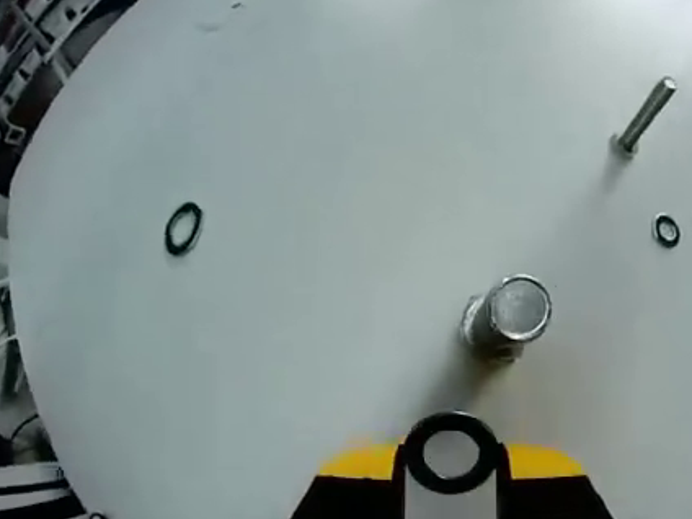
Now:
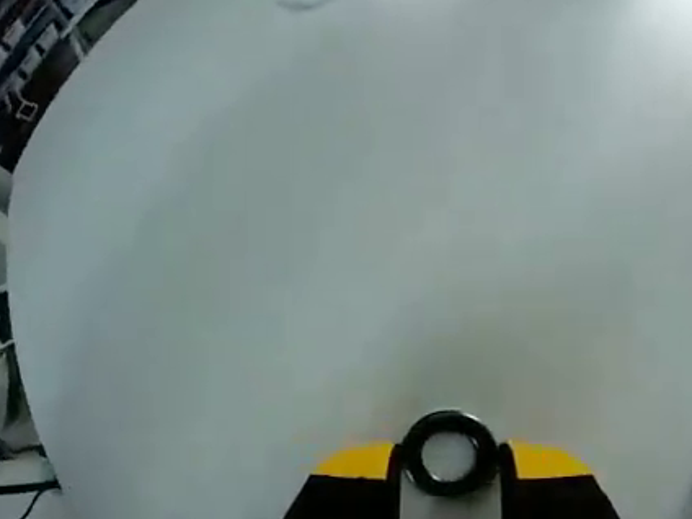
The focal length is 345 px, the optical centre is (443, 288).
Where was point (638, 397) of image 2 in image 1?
[362, 246]
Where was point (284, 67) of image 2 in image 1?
[190, 78]
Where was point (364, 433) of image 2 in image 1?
[189, 282]
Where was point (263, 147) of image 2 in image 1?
[170, 130]
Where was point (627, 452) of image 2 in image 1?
[354, 294]
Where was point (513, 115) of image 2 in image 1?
[305, 76]
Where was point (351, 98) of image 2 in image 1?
[219, 91]
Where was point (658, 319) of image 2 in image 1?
[386, 185]
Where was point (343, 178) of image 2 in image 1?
[204, 138]
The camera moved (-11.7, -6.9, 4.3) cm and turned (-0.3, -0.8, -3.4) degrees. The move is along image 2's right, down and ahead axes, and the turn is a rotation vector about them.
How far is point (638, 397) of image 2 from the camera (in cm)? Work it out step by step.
In image 1: (362, 246)
Lens distortion: too large to triangulate
Depth ~ 12.2 cm
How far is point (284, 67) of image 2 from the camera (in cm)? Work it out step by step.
In image 1: (190, 78)
Lens distortion: too large to triangulate
Depth ~ 16.1 cm
